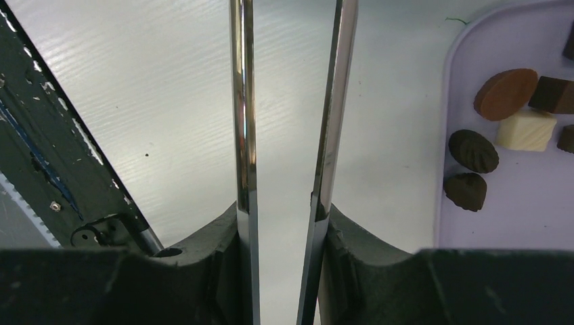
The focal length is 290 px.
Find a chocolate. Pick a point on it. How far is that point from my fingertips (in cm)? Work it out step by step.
Where the fingertips would meet: pixel (282, 196), depth: about 15.0 cm
Chocolate: pixel (505, 94), depth: about 18.3 cm
Ahead = object depth - fingertip depth = 18.3 - 15.0 = 3.3 cm
Right of the fingertips: about 14.0 cm
Down from the fingertips: about -6.0 cm
Total distance = sqrt(ahead^2 + right^2 + down^2) = sqrt(3.3^2 + 14.0^2 + (-6.0)^2) = 15.6 cm
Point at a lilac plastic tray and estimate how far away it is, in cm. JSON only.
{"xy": [515, 38], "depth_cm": 18.4}
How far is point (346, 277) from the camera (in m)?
0.066
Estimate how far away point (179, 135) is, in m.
0.251
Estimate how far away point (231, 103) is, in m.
0.233
